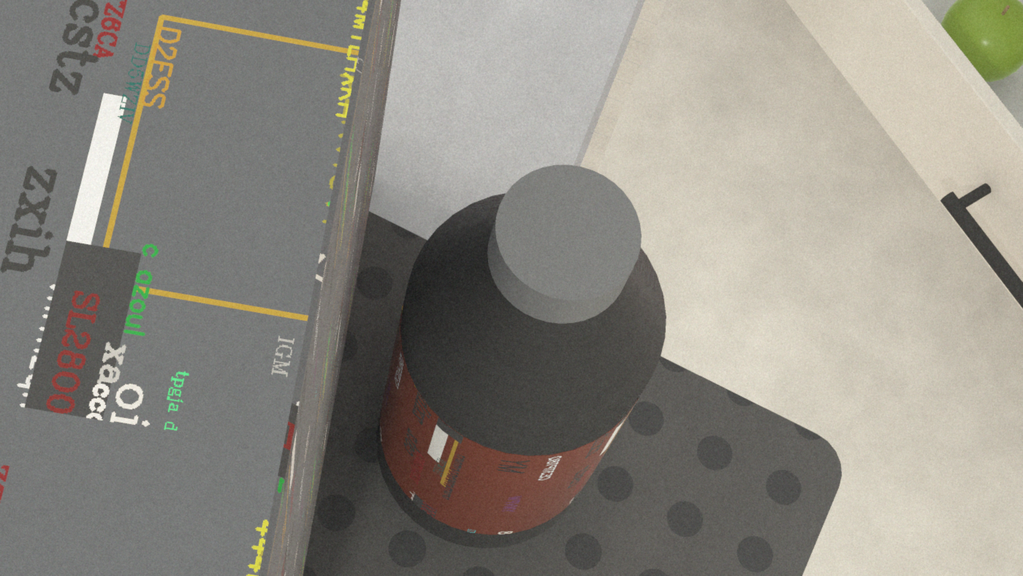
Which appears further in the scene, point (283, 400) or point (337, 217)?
point (337, 217)

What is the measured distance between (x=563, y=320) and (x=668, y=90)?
1166 mm

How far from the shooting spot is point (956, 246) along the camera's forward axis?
4.912 ft

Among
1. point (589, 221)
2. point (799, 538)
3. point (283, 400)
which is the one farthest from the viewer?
point (799, 538)

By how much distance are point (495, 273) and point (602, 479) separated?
0.14m

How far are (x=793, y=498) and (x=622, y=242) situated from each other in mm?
163

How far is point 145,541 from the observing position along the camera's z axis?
0.20 m

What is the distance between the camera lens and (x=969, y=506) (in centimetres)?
141.1

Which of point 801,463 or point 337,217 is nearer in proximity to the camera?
point 337,217

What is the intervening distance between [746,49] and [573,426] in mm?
1186

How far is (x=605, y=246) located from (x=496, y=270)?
0.075 ft

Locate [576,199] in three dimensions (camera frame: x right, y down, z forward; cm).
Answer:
(1.3, -1.8, 36.9)

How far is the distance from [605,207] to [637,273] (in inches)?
1.19

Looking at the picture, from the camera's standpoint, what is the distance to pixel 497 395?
0.39m

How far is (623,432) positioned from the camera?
19.87 inches

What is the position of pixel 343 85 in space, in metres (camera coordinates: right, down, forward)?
(-0.021, -0.025, 0.221)

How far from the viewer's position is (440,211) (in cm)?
52.3

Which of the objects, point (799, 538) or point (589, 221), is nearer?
point (589, 221)

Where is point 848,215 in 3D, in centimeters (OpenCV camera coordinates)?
(27.9, -6.0, 149.5)

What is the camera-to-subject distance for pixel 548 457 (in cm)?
41.0

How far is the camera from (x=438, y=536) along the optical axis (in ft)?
1.59

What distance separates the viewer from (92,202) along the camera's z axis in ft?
0.69

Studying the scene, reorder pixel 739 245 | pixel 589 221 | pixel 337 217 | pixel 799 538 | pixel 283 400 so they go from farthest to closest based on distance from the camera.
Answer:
pixel 739 245 > pixel 799 538 > pixel 589 221 > pixel 337 217 > pixel 283 400
